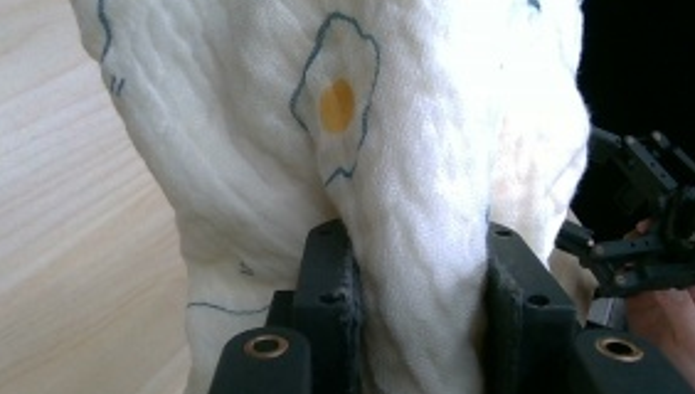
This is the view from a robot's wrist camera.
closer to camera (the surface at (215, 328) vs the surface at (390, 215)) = surface at (390, 215)
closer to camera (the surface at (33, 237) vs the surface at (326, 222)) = surface at (326, 222)
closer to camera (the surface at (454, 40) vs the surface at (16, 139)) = surface at (454, 40)
